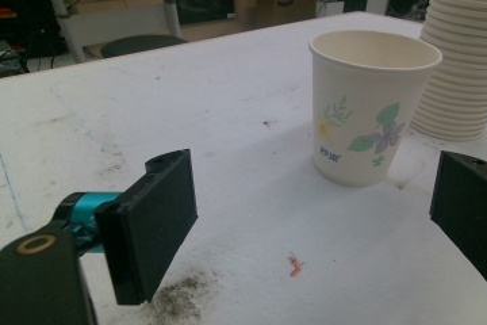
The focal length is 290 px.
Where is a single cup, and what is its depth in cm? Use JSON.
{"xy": [371, 104], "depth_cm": 15.0}
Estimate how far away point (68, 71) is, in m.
0.329
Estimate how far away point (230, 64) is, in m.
0.365
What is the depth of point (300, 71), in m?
0.354
